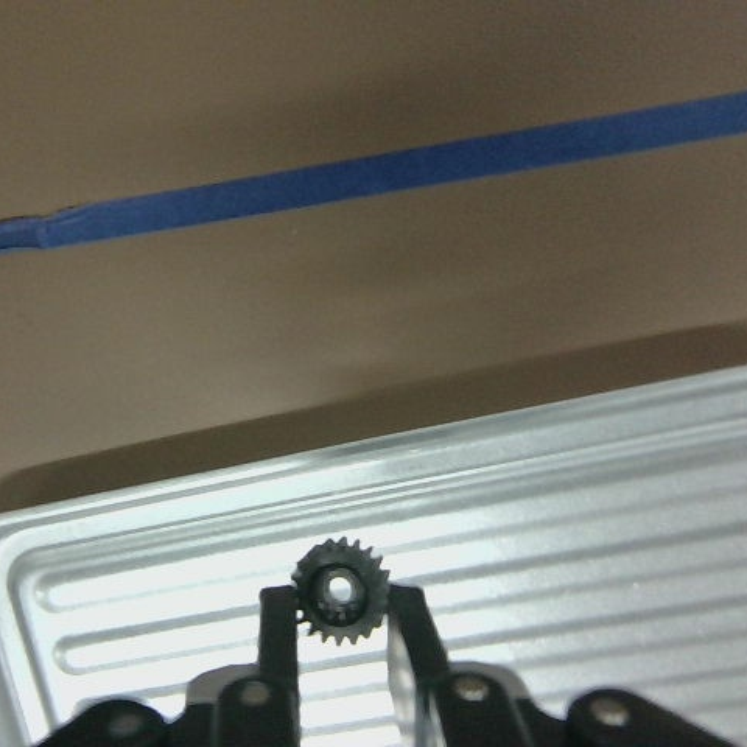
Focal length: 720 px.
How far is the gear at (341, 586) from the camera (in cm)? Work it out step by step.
Real size: about 2.1 cm
Edges: (335, 542), (350, 641)
Apparent size = sqrt((350 - 335)^2 + (641 - 542)^2) = 100 px
Depth = focal length * real size / apparent size = 720 * 2.1 / 100 = 15.1 cm
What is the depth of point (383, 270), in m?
0.192
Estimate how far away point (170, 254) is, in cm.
19.8
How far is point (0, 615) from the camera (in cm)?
21.4
